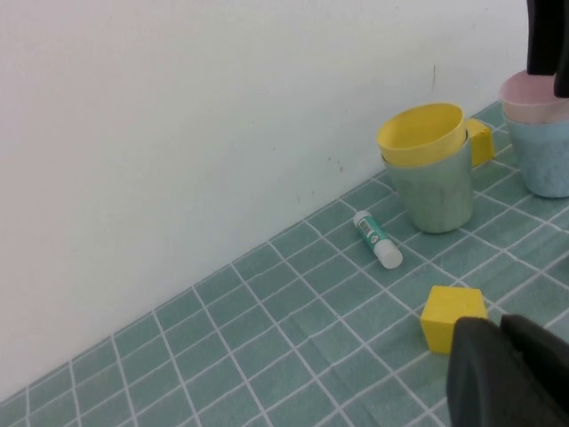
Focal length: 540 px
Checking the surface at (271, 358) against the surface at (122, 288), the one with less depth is the surface at (271, 358).
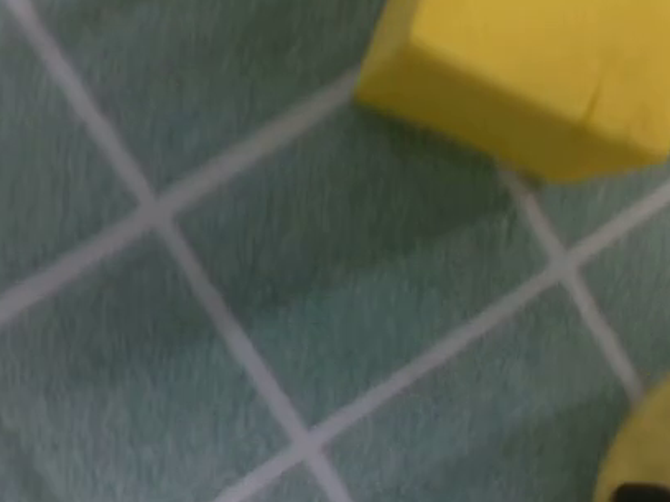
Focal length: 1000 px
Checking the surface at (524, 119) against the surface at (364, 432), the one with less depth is the surface at (524, 119).
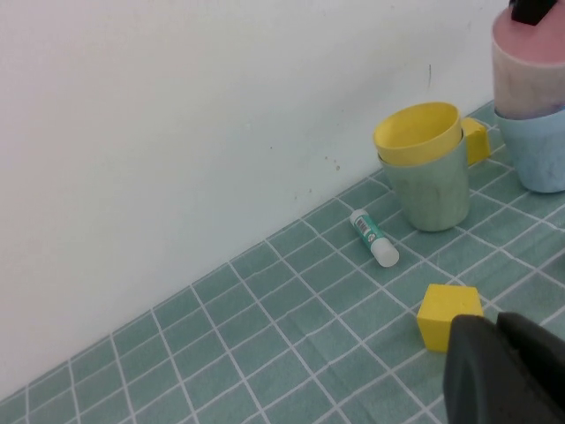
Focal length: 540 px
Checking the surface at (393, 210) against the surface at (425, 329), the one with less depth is the surface at (425, 329).
